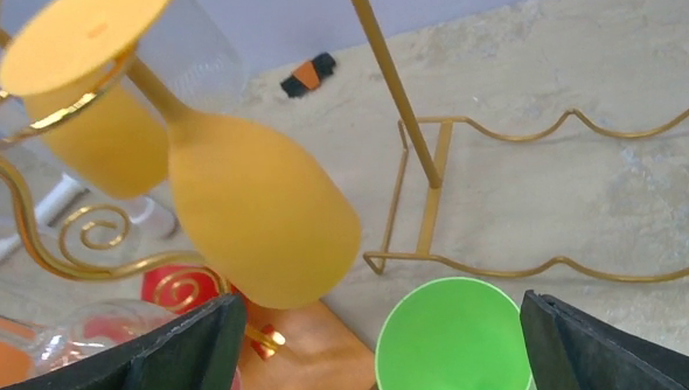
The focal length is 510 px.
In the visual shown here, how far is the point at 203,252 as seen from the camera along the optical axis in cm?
25.2

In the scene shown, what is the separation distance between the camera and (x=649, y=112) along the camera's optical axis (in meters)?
0.46

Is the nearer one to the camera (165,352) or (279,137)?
(165,352)

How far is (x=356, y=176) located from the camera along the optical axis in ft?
1.83

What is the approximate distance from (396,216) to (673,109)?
0.28m

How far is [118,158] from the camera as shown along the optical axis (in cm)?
37.6

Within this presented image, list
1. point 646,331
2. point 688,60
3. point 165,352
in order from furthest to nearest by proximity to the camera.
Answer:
point 688,60 → point 646,331 → point 165,352

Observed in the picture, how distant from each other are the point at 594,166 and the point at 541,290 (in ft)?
0.43

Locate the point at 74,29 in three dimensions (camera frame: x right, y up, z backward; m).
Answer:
(-0.099, 0.061, -0.195)

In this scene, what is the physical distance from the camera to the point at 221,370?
0.415 ft

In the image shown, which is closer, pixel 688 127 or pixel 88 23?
pixel 88 23

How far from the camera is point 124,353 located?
9.6 cm

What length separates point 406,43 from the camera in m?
0.64

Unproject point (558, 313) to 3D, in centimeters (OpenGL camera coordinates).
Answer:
(5.0, -2.8, -11.3)

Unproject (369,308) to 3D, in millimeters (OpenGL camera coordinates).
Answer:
(24, -105, -468)

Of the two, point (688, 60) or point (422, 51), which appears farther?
point (422, 51)

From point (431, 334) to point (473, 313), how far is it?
2.8 centimetres

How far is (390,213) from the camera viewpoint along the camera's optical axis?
51.1 centimetres

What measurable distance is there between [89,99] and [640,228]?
410mm

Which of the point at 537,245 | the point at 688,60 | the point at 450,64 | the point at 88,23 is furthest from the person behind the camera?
the point at 450,64

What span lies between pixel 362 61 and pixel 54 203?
44.9cm

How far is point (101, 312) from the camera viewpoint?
24.0 cm
